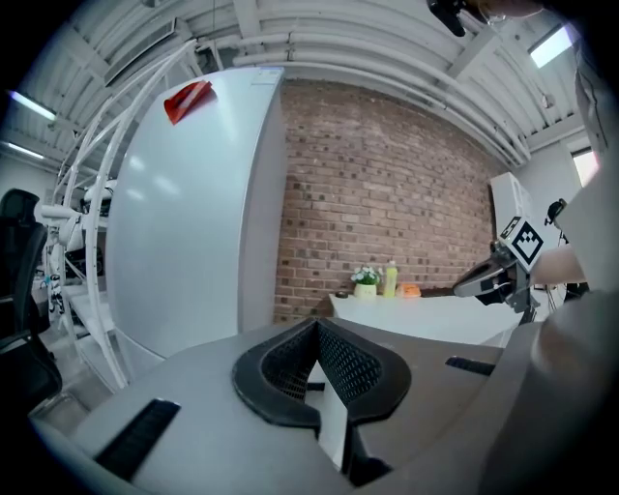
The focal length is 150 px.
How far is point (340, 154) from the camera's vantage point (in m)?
0.889

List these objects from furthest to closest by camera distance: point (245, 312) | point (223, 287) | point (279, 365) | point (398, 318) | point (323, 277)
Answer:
point (323, 277)
point (398, 318)
point (245, 312)
point (223, 287)
point (279, 365)

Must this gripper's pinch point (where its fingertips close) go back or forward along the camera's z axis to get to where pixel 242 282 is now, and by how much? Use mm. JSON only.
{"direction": "forward", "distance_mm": 170}

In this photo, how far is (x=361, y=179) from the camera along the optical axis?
89.1 centimetres

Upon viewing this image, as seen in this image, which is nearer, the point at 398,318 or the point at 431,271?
the point at 398,318

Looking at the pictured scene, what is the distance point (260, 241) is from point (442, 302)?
1031 millimetres

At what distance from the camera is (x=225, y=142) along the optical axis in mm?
249

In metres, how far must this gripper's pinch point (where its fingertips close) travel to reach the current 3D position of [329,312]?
0.841

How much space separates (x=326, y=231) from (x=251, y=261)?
58.8cm

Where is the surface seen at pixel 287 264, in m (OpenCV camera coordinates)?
(-0.153, 0.111, 0.858)

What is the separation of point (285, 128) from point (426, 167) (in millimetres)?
1122

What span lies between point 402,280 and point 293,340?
1032 millimetres

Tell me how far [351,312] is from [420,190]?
0.994 m

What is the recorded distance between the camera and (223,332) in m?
0.242

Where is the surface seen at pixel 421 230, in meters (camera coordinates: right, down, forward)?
(0.766, -0.108, 0.904)

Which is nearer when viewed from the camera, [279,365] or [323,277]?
[279,365]

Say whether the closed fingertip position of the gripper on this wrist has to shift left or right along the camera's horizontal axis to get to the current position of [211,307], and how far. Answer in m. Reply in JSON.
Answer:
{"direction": "left", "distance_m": 0.209}

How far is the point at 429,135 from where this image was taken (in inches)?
36.76

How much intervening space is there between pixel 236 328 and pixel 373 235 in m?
0.863

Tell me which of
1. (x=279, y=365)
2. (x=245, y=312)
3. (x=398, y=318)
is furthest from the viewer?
(x=398, y=318)

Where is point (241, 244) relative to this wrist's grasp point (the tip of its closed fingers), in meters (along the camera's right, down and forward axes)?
(-0.144, -0.057, 0.150)

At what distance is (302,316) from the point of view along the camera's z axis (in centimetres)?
85.4

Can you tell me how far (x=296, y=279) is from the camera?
2.815 ft

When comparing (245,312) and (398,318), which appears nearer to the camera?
(245,312)

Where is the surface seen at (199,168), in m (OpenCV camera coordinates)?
(-0.241, -0.164, 0.243)

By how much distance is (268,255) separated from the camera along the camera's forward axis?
1.772ft

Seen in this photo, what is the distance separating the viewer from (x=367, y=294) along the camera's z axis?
0.770 m
